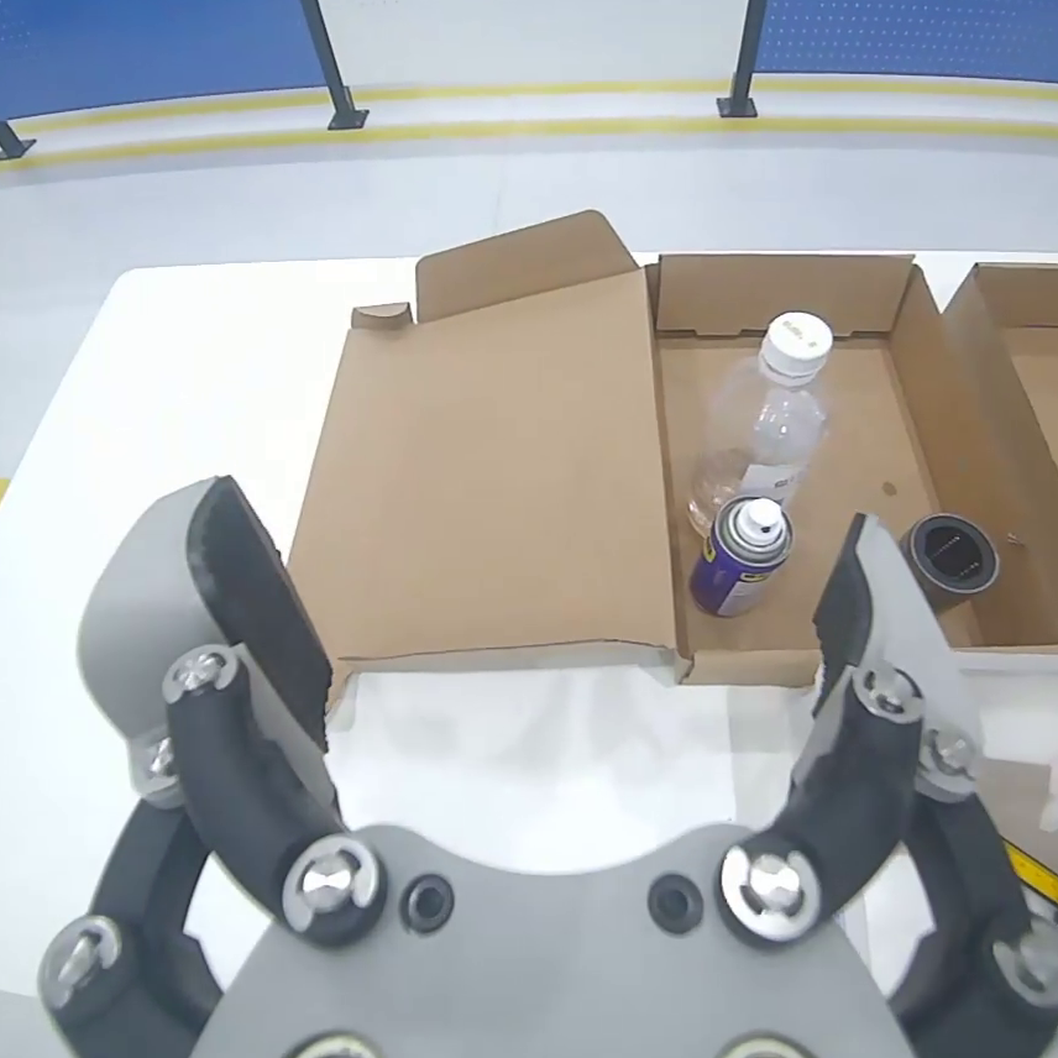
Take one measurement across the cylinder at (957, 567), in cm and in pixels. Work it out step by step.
Actual size ≈ 5.0 cm
Endpoints: (929, 516), (973, 595)
Apparent size = √((973 − 929)² + (595 − 516)²) = 90 px
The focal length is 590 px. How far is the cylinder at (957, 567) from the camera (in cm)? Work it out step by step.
Distance = focal length × actual size ÷ apparent size = 590 × 5.0 ÷ 90 = 32.8 cm
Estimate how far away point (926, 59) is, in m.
2.040
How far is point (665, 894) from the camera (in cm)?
6.1
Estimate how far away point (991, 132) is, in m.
2.059
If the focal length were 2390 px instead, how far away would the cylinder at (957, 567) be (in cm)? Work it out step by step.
Distance = focal length × actual size ÷ apparent size = 2390 × 5.0 ÷ 90 = 132.8 cm
